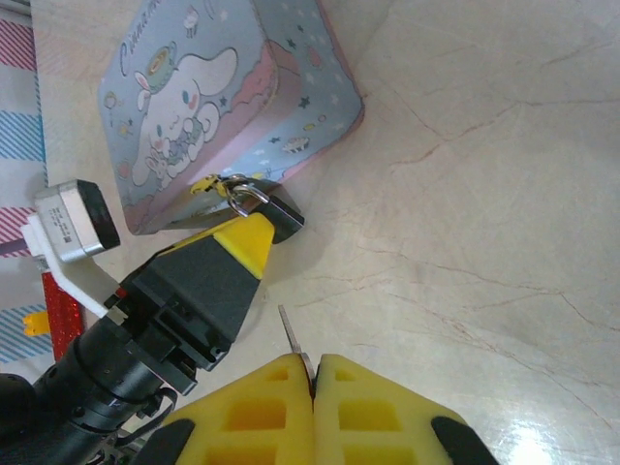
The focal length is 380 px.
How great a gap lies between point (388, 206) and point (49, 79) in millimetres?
644

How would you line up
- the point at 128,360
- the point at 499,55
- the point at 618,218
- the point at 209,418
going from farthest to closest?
the point at 128,360
the point at 499,55
the point at 618,218
the point at 209,418

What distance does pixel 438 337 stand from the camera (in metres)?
0.201

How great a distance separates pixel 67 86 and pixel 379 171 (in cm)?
54.8

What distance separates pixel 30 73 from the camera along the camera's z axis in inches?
27.84

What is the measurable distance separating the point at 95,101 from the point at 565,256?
21.07 inches

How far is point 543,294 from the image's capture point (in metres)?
0.167

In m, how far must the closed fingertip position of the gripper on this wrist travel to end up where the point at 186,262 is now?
0.117

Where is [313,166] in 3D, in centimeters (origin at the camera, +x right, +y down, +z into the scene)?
(0.5, -4.5, 25.2)

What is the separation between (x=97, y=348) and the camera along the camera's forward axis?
0.669 ft

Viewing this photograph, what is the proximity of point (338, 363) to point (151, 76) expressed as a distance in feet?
0.732

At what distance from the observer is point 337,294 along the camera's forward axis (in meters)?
0.244

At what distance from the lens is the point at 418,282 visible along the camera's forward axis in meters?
0.207

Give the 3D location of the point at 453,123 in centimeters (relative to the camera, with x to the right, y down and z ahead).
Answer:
(7.4, -5.5, 19.0)

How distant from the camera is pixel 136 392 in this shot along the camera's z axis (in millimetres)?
210

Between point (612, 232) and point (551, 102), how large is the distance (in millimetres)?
59

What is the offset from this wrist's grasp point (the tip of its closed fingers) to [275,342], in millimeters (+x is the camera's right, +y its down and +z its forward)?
(-24, 46, 192)

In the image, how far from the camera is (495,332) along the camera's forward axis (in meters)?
0.181

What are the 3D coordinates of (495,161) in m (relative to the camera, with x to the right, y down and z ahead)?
(0.089, -0.034, 0.178)

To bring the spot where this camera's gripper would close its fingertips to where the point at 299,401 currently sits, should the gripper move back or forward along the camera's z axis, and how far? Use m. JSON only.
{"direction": "back", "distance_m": 0.024}

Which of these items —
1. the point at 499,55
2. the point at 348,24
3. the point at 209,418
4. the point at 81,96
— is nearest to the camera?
the point at 209,418

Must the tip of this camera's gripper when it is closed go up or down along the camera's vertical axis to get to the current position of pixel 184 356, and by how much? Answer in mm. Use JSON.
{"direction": "down", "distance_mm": 30}

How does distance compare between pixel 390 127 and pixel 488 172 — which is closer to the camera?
pixel 488 172

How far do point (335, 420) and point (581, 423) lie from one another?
6.13 inches

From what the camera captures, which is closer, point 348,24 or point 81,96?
point 348,24

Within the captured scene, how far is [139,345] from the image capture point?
0.621 ft

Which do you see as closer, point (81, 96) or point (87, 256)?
point (87, 256)
